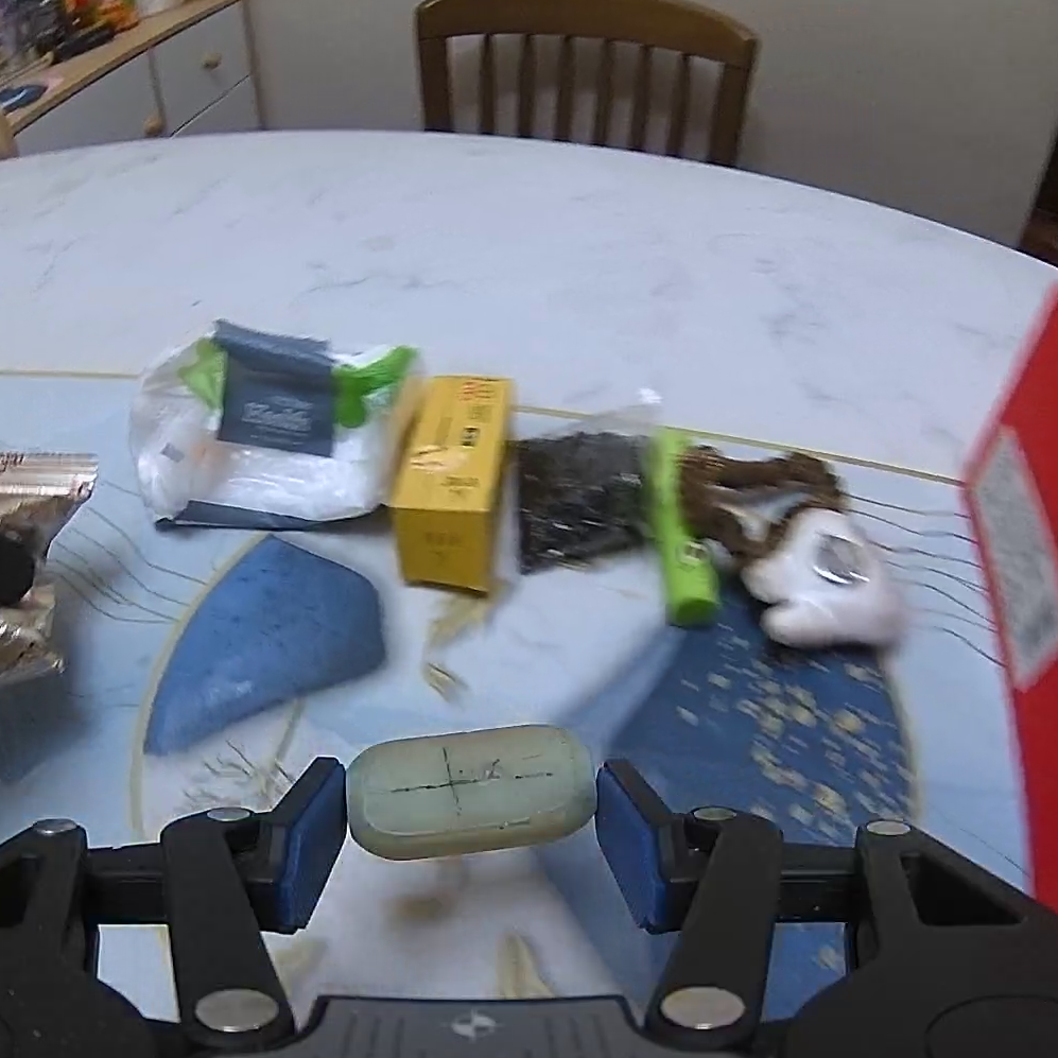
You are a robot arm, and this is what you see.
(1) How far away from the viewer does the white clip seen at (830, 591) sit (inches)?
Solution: 9.4 inches.
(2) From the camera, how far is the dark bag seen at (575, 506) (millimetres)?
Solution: 266 millimetres.
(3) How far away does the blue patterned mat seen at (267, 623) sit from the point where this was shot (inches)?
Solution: 10.3 inches.
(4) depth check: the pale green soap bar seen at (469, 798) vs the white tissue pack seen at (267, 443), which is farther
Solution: The white tissue pack.
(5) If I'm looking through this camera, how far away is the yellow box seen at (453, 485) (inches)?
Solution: 9.9 inches.
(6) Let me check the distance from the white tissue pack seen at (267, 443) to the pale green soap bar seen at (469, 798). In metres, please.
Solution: 0.176 metres.
